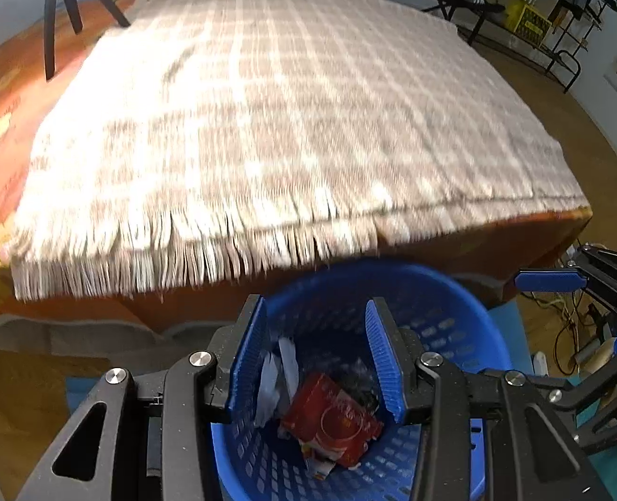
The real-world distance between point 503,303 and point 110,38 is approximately 32 inches.
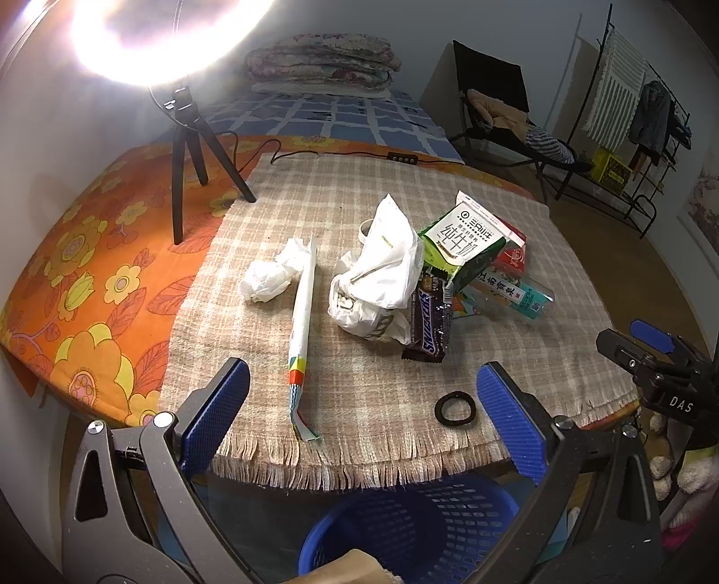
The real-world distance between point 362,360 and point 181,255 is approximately 10 inches.
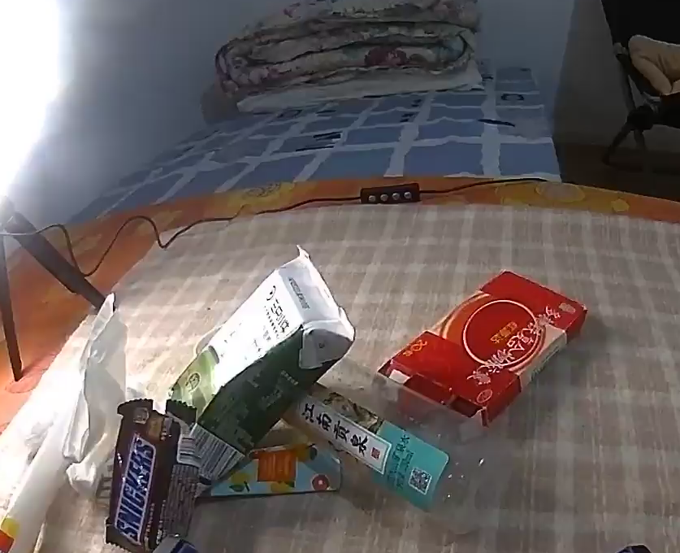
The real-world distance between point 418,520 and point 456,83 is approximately 50 inches.
